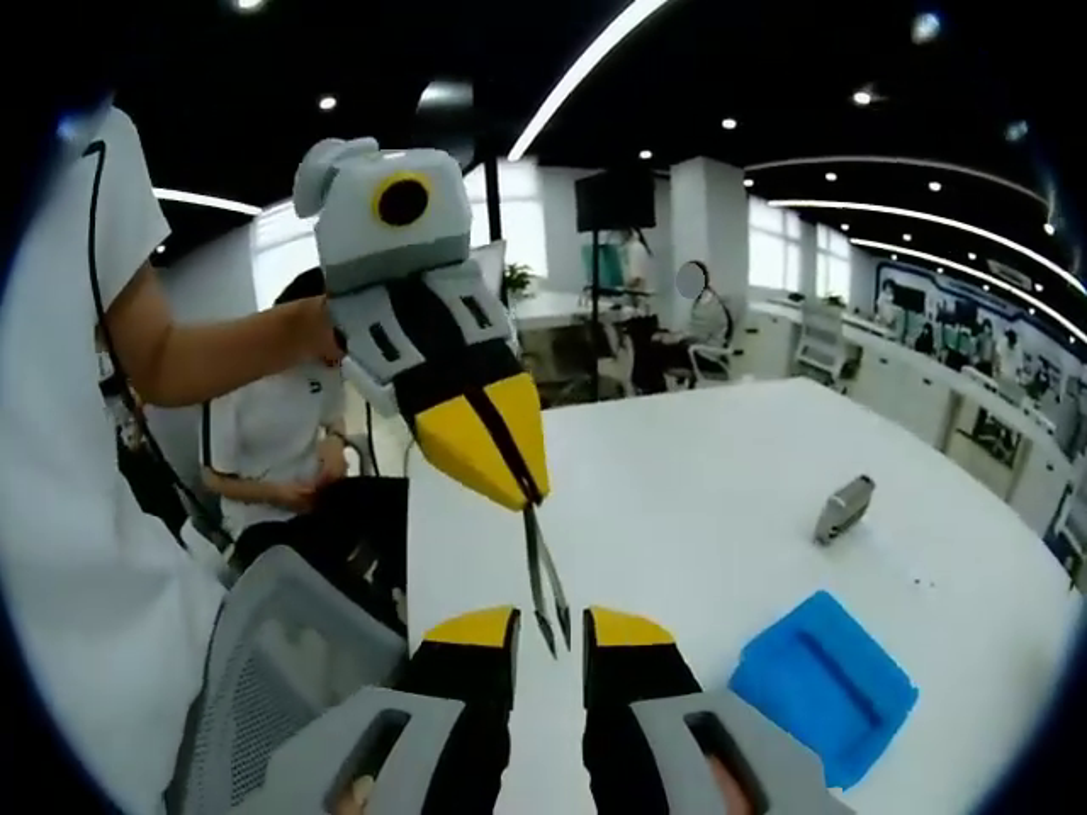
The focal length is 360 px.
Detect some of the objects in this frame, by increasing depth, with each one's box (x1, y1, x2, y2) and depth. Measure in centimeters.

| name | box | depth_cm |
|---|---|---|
| small gray metal object | [815, 475, 875, 545] | 32.5 |
| black monitor | [576, 168, 656, 233] | 147.8 |
| white office chair | [688, 345, 735, 389] | 203.6 |
| white office chair | [793, 301, 848, 389] | 212.0 |
| white office chair | [596, 323, 635, 397] | 236.1 |
| green potted plant | [503, 263, 533, 302] | 285.4 |

